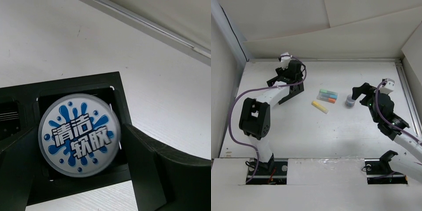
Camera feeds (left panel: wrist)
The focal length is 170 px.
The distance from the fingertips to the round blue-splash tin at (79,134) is 1.9 cm.
